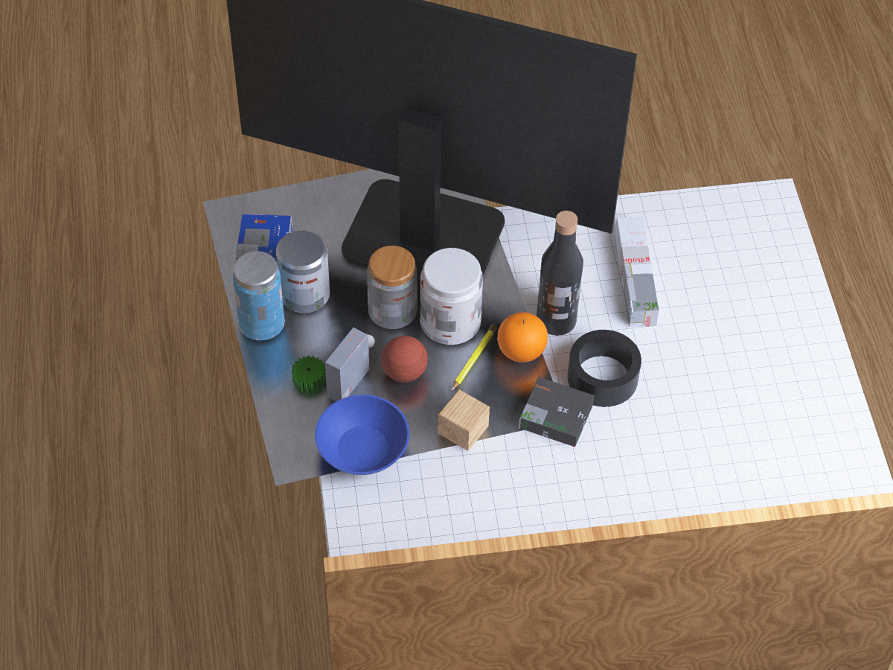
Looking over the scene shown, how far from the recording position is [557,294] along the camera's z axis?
260.2cm

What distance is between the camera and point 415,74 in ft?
8.22

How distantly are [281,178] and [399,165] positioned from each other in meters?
1.42

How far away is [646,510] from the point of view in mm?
2508

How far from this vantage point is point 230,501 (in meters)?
3.52

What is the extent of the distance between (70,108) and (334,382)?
180.0cm

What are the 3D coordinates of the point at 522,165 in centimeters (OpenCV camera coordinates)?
(10.8, -24.0, 257.9)

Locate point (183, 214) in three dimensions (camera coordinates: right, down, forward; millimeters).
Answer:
(-569, -260, 3945)

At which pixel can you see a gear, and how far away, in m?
(309,374), 2.608 m

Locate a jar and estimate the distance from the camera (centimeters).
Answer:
[451,296], 257.5 centimeters

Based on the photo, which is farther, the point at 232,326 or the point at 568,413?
the point at 232,326

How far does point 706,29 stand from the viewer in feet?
14.12

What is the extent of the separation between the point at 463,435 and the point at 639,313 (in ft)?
1.10

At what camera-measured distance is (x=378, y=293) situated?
261.8 cm

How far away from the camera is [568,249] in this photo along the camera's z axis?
2.54 metres

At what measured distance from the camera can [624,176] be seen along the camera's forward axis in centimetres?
402.8

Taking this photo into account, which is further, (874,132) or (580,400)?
(874,132)

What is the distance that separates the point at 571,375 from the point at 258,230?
1.747 feet

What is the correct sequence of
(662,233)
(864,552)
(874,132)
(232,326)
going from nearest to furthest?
(864,552) → (662,233) → (232,326) → (874,132)
